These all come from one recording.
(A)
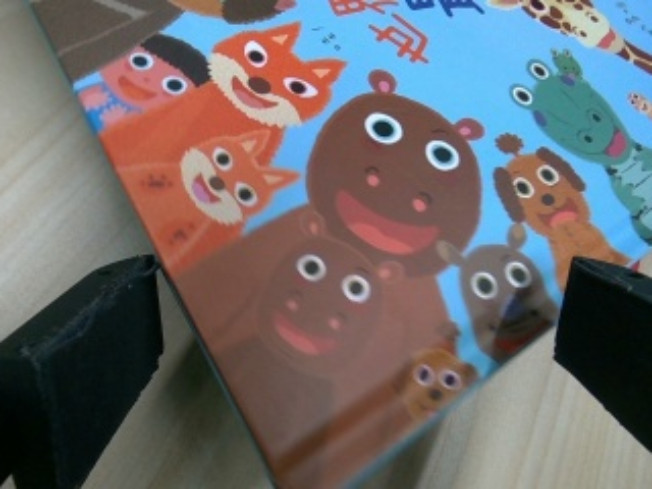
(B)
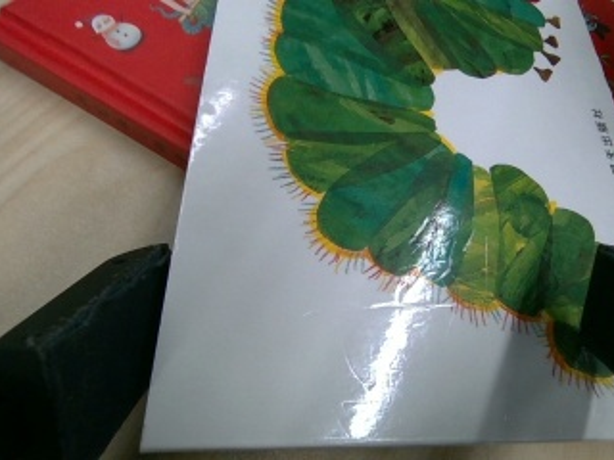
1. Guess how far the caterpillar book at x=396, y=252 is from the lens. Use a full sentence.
The distance from the camera to the caterpillar book at x=396, y=252 comes out to 84 mm.
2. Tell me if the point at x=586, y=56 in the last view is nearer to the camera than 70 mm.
nope
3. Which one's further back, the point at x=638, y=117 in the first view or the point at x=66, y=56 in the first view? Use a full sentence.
Comparing the point at x=638, y=117 in the first view with the point at x=66, y=56 in the first view, the object at greater depth is the point at x=638, y=117 in the first view.
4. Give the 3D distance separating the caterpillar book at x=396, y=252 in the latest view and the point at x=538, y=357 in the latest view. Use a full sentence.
The caterpillar book at x=396, y=252 in the latest view and the point at x=538, y=357 in the latest view sit about 36 mm from each other.
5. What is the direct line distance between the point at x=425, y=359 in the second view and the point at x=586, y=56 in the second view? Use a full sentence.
Measured in 3D, the distance from the point at x=425, y=359 in the second view to the point at x=586, y=56 in the second view is 122 mm.
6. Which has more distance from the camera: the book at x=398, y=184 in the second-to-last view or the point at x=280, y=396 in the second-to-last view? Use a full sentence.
Between the point at x=280, y=396 in the second-to-last view and the book at x=398, y=184 in the second-to-last view, the one lying at greater depth is the book at x=398, y=184 in the second-to-last view.
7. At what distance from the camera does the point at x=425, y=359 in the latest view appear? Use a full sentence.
The point at x=425, y=359 in the latest view appears at a camera distance of 77 mm.
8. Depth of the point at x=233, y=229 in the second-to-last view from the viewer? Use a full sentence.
The depth of the point at x=233, y=229 in the second-to-last view is 85 mm.
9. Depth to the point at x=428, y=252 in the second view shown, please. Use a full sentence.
The depth of the point at x=428, y=252 in the second view shown is 85 mm.
